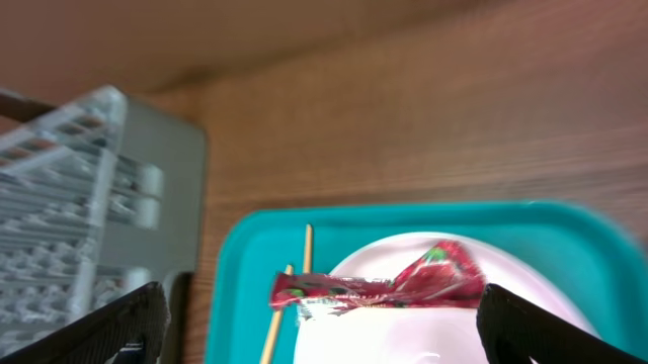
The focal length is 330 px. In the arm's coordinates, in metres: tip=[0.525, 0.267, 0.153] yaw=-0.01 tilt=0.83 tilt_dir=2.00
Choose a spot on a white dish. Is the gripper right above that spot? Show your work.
White dish: at (375, 335)
Spot straight below the gripper: (406, 292)
Gap right in the image: about -0.029 m
Gap up in the image: about -0.029 m
Image right, in the arm's axes = (cos(yaw), sin(yaw)) = (cos(-0.01), sin(-0.01)) = (1.000, -0.010)
Image up, in the arm's axes = (-sin(yaw), cos(yaw)) = (0.010, 1.000)
Move = gap right * image right + gap up * image up = -0.029 * (1.000, -0.010) + (-0.029) * (0.010, 1.000) = (-0.029, -0.029) m
Target = tip + move = (0.525, 0.267) + (-0.029, -0.029) = (0.496, 0.238) m
Distance to move = sqrt((-0.029)^2 + (-0.029)^2) = 0.041 m
Lined up (within 0.02 m)? 0.041 >= 0.02, so no
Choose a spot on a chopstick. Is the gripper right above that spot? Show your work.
Chopstick: at (273, 332)
Spot straight below the gripper: (406, 292)
Gap right in the image: about -0.115 m
Gap up in the image: about -0.033 m
Image right, in the arm's axes = (cos(yaw), sin(yaw)) = (cos(-0.01), sin(-0.01)) = (1.000, -0.010)
Image up, in the arm's axes = (-sin(yaw), cos(yaw)) = (0.010, 1.000)
Move = gap right * image right + gap up * image up = -0.115 * (1.000, -0.010) + (-0.033) * (0.010, 1.000) = (-0.115, -0.032) m
Target = tip + move = (0.525, 0.267) + (-0.115, -0.032) = (0.410, 0.235) m
Distance to move = sqrt((-0.115)^2 + (-0.032)^2) = 0.119 m
Lined up (within 0.02 m)? 0.119 >= 0.02, so no
